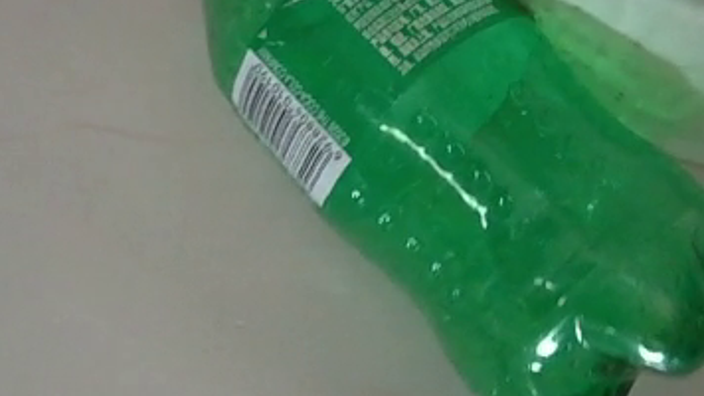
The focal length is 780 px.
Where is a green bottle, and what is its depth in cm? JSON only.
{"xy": [457, 155], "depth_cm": 13.8}
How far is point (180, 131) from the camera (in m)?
0.207
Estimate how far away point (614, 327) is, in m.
0.134
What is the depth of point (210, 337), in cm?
19.2
